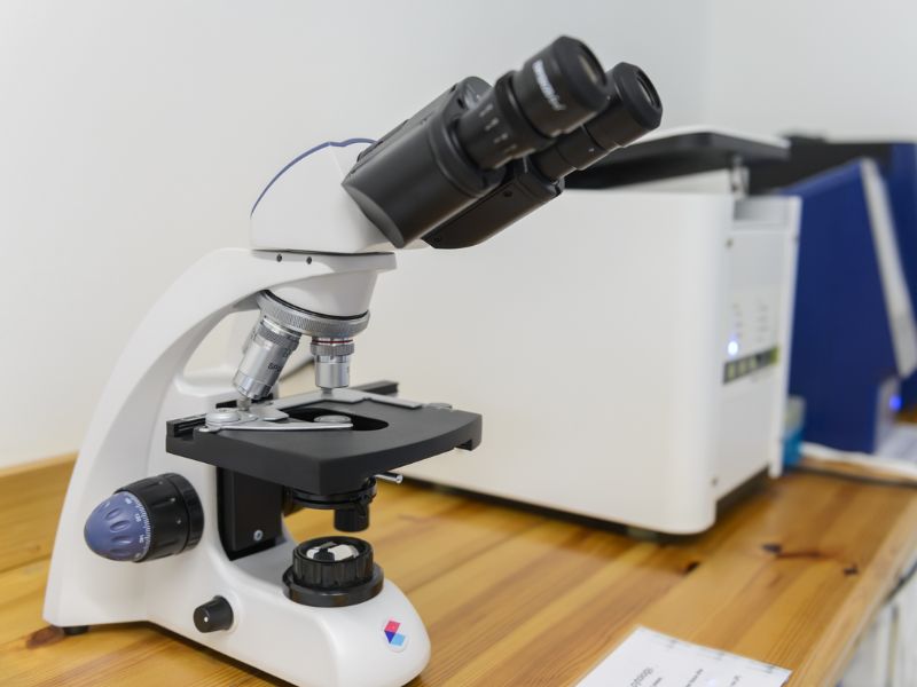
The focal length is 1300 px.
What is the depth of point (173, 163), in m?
0.832
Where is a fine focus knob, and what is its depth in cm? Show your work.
Pixel: (147, 520)
Edge pixels: (85, 538), (200, 504)
Apparent span = √((200 - 85)² + (538 - 504)²) = 120 px
Physical span ≈ 5.9 cm
Distance = focal length · physical span / apparent span = 1300 · 5.9 / 120 = 63.9 cm
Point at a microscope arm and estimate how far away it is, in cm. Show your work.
Pixel: (165, 379)
Edge pixels: (45, 616), (275, 252)
Apparent span = √((275 - 45)² + (616 - 252)²) = 431 px
Physical span ≈ 22.2 cm
Distance = focal length · physical span / apparent span = 1300 · 22.2 / 431 = 67.0 cm
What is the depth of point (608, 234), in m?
0.820
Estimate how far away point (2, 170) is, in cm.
74.2
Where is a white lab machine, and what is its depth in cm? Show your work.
Pixel: (609, 348)
Edge pixels: (358, 376), (791, 314)
Apparent span = √((791 - 358)² + (376 - 314)²) = 437 px
Physical span ≈ 28.6 cm
Distance = focal length · physical span / apparent span = 1300 · 28.6 / 437 = 85.1 cm
